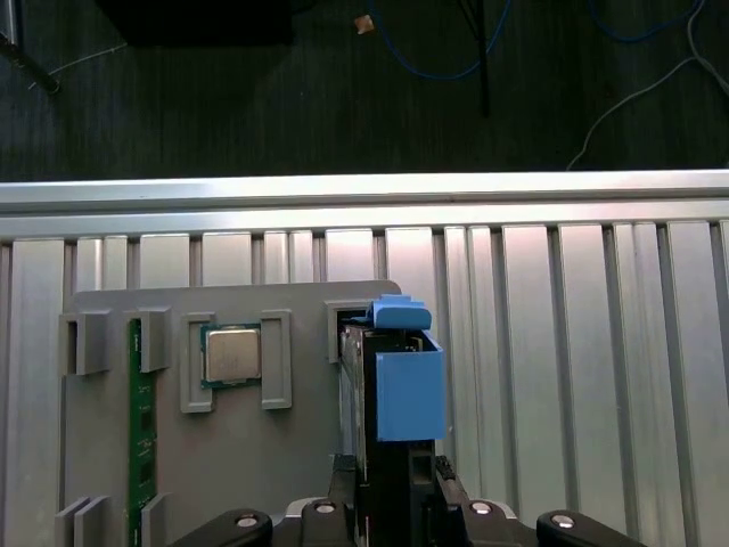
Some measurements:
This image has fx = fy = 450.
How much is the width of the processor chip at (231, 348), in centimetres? I'd put it at 3.2 centimetres.
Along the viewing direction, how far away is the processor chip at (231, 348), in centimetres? Looks like 26.7 centimetres.
